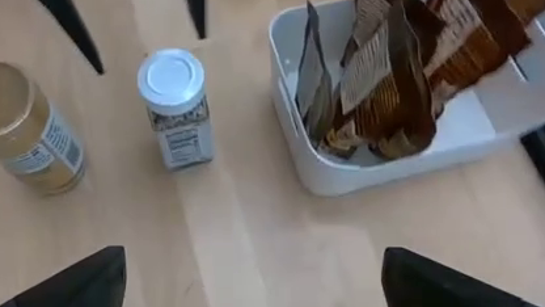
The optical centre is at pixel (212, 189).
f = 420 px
Prompt: how far is the white-topped jar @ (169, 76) from the camera along each axis (x right, y down, z forward)? give three numbers in millimetres.
Response: (-29, -74, 278)

